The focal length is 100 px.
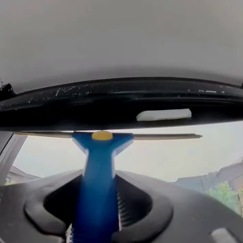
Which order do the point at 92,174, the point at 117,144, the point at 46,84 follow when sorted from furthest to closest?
the point at 46,84, the point at 117,144, the point at 92,174

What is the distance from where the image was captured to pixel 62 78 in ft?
0.758

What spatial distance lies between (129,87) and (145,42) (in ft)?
0.478

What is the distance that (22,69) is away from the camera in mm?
186

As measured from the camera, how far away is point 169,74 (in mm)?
253

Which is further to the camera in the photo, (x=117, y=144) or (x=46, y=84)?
(x=46, y=84)

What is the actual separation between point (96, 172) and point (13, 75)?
1.224 feet

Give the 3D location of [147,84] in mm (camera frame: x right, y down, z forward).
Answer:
(38, -51, 141)

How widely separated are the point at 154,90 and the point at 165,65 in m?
0.149

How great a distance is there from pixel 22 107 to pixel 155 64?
0.293 m

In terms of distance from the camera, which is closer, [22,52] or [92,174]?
[92,174]

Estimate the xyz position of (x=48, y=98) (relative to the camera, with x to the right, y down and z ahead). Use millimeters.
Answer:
(-103, -33, 119)

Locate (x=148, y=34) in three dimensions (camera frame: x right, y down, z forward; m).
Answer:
(0.065, -0.182, 0.181)

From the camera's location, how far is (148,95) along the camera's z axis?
13.7 cm

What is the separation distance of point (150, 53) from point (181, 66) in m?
0.093

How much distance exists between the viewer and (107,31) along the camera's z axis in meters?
0.169

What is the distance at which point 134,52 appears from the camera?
20.8cm

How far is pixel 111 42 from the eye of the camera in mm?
187

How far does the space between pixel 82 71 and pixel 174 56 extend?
0.229m

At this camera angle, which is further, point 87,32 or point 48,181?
point 87,32

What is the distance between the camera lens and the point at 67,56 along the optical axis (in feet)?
0.633

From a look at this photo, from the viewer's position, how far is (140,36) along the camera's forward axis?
184 millimetres

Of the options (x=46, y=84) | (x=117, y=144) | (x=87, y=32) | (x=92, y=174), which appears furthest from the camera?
(x=46, y=84)
